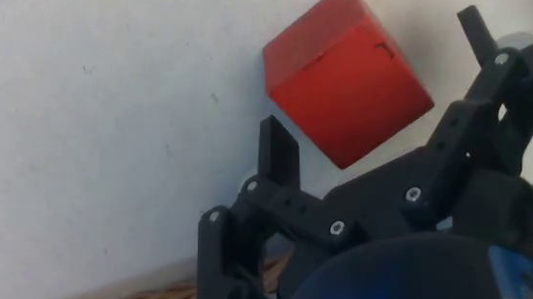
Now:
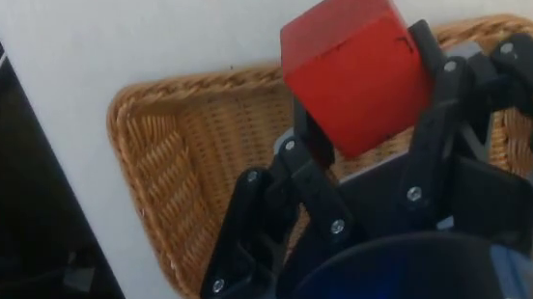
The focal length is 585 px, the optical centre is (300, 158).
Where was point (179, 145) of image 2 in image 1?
out of view
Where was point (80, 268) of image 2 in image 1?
out of view
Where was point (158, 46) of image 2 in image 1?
out of view
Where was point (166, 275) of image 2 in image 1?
out of view
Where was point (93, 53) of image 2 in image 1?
out of view
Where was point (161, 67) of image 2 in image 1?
out of view
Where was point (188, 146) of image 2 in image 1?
out of view
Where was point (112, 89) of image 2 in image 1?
out of view
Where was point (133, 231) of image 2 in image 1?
out of view
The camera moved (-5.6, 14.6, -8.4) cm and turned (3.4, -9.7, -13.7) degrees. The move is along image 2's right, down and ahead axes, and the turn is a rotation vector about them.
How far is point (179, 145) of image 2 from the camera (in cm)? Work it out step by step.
Match in image 1: out of view, so can't triangulate
Depth by eye ≈ 46.0 cm
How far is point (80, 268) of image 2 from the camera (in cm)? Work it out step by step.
Match in image 1: out of view, so can't triangulate
Depth by eye ≈ 151.7 cm
